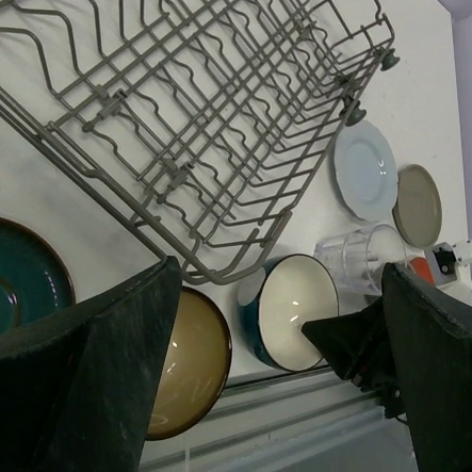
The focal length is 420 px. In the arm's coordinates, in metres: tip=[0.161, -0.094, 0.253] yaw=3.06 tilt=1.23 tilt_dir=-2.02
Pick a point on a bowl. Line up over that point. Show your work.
Bowl: at (290, 293)
Where the gripper would land: (65, 283)
Offset right in the image ≈ 0.219 m
Offset up in the image ≈ -0.002 m
Image right, in the arm's axes = (cos(yaw), sin(yaw)) = (cos(3.06), sin(3.06)) = (-0.997, 0.082)
Image up, in the arm's axes = (-sin(yaw), cos(yaw)) = (-0.082, -0.997)
Move = offset right × image right + offset up × image up = 0.219 × (-0.997, 0.082) + (-0.002) × (-0.082, -0.997) = (-0.218, 0.020) m
Goal = tip + move = (0.161, -0.094) + (-0.218, 0.020) = (-0.057, -0.074) m
Length of the move = √((-0.218)² + 0.020²) = 0.219 m
Already lined up (within 0.02 m)? 0.219 ≥ 0.02, so no
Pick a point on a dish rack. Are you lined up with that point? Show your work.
Dish rack: at (190, 88)
Where the gripper would land: (65, 283)
Offset right in the image ≈ 0.095 m
Offset up in the image ≈ 0.198 m
Image right, in the arm's axes = (cos(yaw), sin(yaw)) = (cos(3.06), sin(3.06)) = (-0.997, 0.082)
Image up, in the arm's axes = (-sin(yaw), cos(yaw)) = (-0.082, -0.997)
Move = offset right × image right + offset up × image up = 0.095 × (-0.997, 0.082) + 0.198 × (-0.082, -0.997) = (-0.111, -0.190) m
Goal = tip + move = (0.161, -0.094) + (-0.111, -0.190) = (0.050, -0.284) m
Length of the move = √((-0.111)² + (-0.190)²) = 0.220 m
Lined up (within 0.02 m)? 0.220 ≥ 0.02, so no
